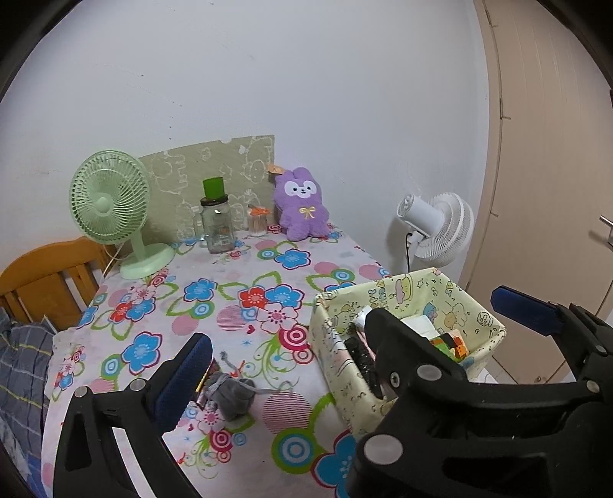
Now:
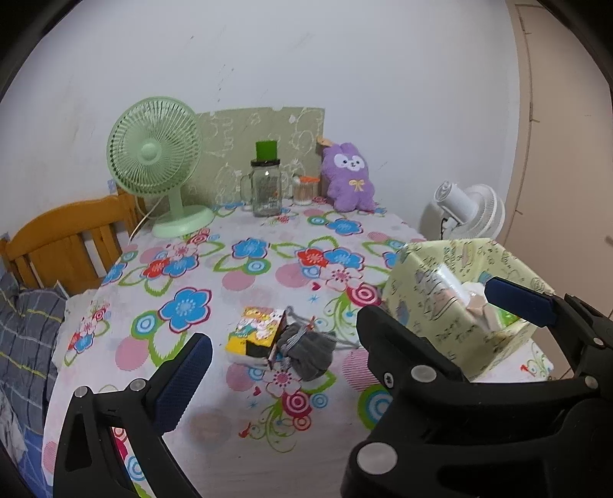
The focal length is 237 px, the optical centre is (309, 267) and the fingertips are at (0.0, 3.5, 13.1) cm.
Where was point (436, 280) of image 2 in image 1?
[335, 338]
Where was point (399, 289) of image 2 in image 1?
[316, 337]
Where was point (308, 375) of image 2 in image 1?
[228, 418]
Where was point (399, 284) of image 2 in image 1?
[315, 332]
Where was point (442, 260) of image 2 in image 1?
[368, 302]
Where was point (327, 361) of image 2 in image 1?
[243, 406]
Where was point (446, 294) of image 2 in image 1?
[342, 355]
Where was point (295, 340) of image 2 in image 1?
[215, 388]
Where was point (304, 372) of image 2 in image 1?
[225, 414]
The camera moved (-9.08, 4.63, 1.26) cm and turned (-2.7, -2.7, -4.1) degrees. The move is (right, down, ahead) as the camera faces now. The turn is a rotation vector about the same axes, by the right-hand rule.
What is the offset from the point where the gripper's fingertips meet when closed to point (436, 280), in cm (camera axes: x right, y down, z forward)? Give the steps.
In image 1: (335, 338)
Lens distortion: too large to triangulate
Depth ≈ 20.2 cm
Right of the camera ≈ 12.1 cm
Down from the camera ≈ 1.2 cm
From the fingertips = (right, down, depth) - fingertips = (12.1, 1.2, 20.2) - (0.0, 3.5, 13.1) = (12.1, -2.3, 7.1) cm
Between the fingers? no
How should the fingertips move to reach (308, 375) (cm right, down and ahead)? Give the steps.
In image 1: (228, 418)
Lens distortion: too large to triangulate
Depth ≈ 21.3 cm
Right of the camera ≈ 0.0 cm
Down from the camera ≈ 10.5 cm
From the fingertips = (right, down, depth) - fingertips = (0.0, 10.5, 21.3) - (0.0, 3.5, 13.1) = (0.0, 7.0, 8.2) cm
Between the fingers? no
